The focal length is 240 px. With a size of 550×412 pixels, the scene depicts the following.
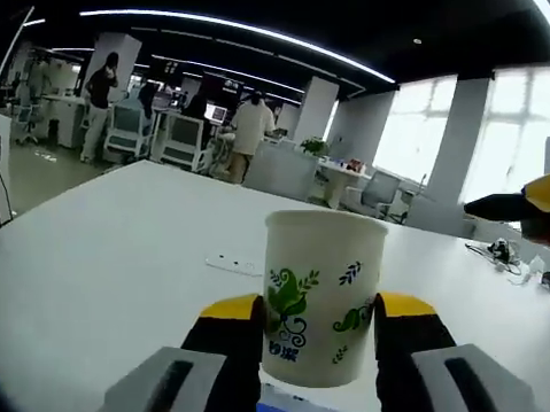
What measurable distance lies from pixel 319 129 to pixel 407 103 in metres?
2.402

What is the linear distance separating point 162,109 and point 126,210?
2.915m

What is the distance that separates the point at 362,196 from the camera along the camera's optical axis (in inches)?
122.23

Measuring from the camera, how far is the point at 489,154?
6.028 ft

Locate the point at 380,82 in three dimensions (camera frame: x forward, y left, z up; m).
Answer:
(4.552, -2.292, 2.798)

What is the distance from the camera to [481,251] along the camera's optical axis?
99.6 centimetres

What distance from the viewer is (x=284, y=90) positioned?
556.8 cm

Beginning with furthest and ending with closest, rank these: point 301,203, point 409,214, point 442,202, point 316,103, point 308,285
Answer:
point 316,103 → point 442,202 → point 409,214 → point 301,203 → point 308,285

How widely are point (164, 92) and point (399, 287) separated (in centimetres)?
360.7

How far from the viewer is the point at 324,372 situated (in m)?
0.085

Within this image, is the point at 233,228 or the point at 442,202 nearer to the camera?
the point at 233,228

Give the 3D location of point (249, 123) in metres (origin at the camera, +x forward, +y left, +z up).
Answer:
(2.655, 0.310, 0.933)

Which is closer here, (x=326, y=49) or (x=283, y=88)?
(x=326, y=49)

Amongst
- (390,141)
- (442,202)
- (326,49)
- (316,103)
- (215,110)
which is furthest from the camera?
(316,103)

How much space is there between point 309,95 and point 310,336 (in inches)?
237.93

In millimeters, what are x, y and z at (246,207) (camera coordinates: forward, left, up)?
(810, 97, -4)

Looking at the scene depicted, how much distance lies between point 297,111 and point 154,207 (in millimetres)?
5746

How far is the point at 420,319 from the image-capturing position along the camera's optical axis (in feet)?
0.240

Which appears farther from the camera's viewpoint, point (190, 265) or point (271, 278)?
point (190, 265)

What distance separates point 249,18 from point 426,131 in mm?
3538

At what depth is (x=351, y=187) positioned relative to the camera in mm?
3336

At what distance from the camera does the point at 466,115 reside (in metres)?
2.161

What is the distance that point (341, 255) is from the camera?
0.092 metres
